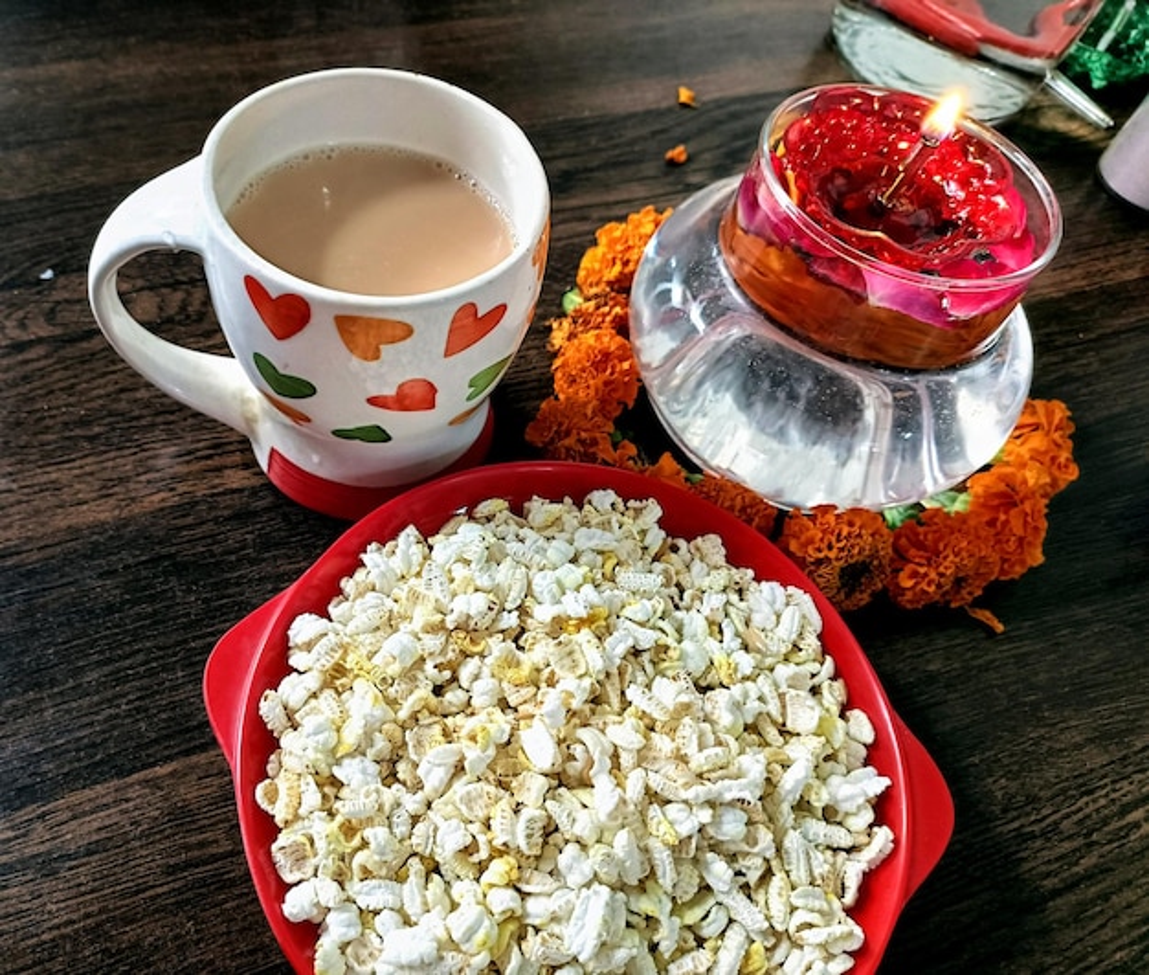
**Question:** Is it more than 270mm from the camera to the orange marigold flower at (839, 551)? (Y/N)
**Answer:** Y

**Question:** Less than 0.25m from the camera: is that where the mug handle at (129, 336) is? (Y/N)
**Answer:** N

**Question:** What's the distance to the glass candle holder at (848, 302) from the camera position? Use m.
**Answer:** The depth is 0.458m.

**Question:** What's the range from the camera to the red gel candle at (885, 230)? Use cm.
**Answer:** Looks like 47.3cm.

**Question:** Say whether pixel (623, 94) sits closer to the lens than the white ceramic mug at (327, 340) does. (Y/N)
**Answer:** N

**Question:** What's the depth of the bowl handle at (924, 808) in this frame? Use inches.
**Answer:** It's 17.4in away.

